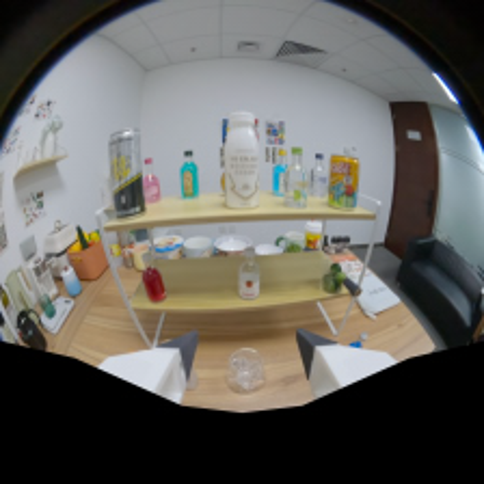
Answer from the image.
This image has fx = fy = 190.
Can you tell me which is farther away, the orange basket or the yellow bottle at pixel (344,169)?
the orange basket
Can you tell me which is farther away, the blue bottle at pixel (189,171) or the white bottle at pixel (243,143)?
the blue bottle
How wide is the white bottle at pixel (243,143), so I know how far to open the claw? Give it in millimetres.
46mm
